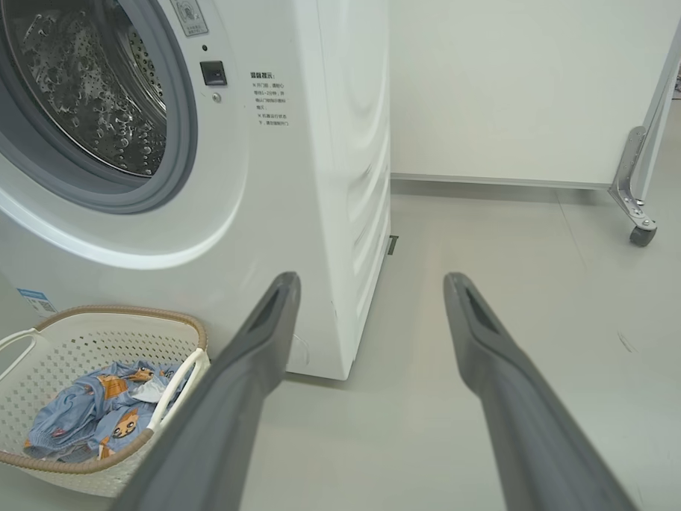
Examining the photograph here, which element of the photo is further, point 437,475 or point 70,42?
point 70,42

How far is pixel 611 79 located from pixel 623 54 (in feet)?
0.16

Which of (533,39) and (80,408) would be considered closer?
(80,408)

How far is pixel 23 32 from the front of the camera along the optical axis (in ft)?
1.66

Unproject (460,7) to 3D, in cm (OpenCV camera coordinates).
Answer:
(25.3, -52.7, 78.7)

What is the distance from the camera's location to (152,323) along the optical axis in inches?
21.88

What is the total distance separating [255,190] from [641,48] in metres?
0.89

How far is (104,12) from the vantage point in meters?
0.64

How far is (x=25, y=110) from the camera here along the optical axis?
1.642 ft

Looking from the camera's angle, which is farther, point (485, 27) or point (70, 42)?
point (485, 27)

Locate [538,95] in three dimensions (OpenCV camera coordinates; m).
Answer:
(0.454, -0.371, 0.840)

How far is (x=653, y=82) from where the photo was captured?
77.3 cm

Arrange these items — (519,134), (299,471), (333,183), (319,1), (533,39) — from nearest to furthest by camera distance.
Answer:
(319,1), (333,183), (299,471), (533,39), (519,134)

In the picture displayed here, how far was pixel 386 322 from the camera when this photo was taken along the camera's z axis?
688mm

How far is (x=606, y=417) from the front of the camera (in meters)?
0.49

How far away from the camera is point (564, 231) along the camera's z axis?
2.880ft

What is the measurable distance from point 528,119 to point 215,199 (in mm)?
783

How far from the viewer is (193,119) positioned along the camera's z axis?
1.275 ft

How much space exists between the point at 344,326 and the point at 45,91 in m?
0.54

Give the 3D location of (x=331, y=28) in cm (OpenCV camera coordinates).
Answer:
(-1.0, -22.1, 36.6)

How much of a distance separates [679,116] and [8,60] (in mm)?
2236

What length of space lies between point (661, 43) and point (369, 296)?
81.2cm

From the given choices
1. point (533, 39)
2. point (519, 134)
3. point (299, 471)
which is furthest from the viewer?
point (519, 134)
